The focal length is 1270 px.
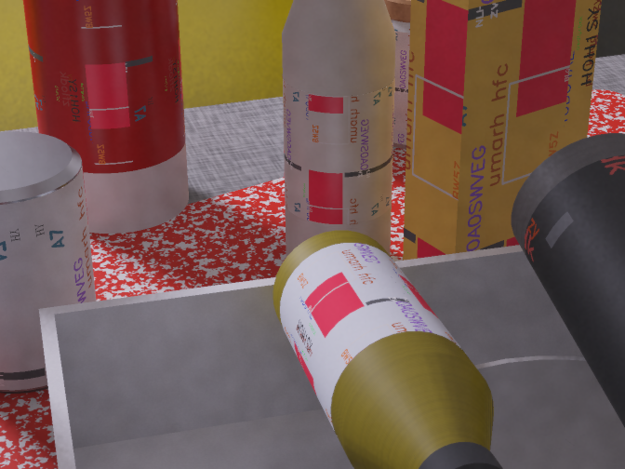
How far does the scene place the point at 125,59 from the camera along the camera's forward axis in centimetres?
71.6

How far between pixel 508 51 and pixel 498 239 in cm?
10.2

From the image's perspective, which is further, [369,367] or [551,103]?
[551,103]

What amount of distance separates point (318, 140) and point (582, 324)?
0.736 feet

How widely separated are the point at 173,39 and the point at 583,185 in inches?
12.46

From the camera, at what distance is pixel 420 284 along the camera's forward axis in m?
0.58

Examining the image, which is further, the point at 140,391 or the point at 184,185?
the point at 184,185

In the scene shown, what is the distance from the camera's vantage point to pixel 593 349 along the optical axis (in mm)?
477

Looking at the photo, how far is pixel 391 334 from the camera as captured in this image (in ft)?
1.48

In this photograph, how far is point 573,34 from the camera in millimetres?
618

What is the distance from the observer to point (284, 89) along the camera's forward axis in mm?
675

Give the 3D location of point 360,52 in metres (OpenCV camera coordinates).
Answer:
(0.024, -0.092, 0.643)

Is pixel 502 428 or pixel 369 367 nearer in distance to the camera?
pixel 369 367

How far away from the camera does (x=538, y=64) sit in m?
0.61

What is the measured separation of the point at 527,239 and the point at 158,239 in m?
0.30

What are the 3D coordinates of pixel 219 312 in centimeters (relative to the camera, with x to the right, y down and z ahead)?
(-4.1, 3.4, 56.4)

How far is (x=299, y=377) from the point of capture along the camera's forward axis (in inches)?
23.29
